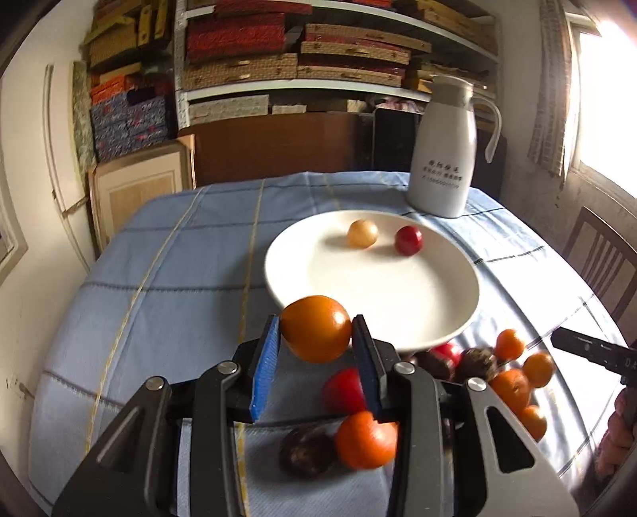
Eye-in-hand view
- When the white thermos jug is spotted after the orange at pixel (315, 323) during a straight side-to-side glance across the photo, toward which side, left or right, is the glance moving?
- right
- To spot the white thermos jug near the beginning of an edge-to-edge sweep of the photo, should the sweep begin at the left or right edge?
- right
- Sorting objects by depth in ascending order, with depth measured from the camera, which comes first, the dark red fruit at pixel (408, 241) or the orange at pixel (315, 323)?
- the orange
